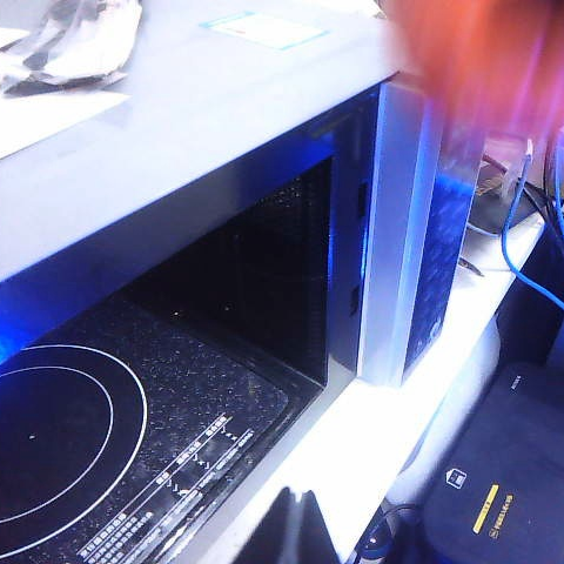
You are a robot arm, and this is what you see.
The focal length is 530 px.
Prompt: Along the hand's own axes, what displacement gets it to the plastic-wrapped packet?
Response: left 117 mm; up 57 mm; forward 207 mm

